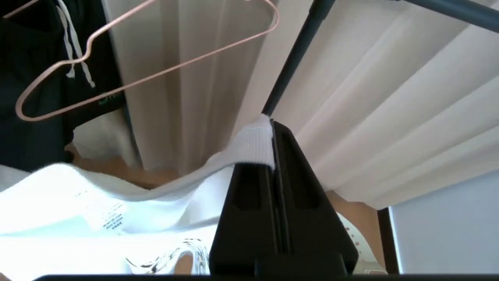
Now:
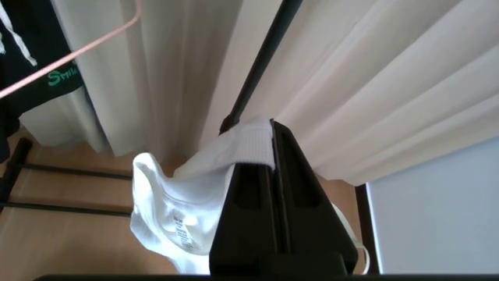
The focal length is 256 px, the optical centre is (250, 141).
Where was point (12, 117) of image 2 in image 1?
[69, 129]
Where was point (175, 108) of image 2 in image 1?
[201, 126]
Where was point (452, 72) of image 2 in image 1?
[466, 96]
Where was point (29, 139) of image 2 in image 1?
[72, 152]
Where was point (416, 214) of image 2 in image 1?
[441, 241]
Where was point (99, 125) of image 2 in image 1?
[133, 140]
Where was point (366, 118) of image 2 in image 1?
[383, 140]
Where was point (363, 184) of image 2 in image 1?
[385, 208]
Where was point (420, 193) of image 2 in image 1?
[445, 219]
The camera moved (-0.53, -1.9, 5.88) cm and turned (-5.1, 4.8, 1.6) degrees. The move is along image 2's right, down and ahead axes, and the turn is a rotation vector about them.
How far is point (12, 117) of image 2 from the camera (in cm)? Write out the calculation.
In image 1: (69, 129)
Lens distortion: too large to triangulate
Depth by eye ≈ 54.3 cm
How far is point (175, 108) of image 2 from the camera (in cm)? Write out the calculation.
In image 1: (201, 126)
Lens distortion: small
Corrected for the turn = (201, 126) rotated by (5.1, -4.8, -1.6) degrees = (177, 104)
Shift in y = 104 - 108 = -4 px, too small to triangulate
Depth by eye ≈ 93.2 cm
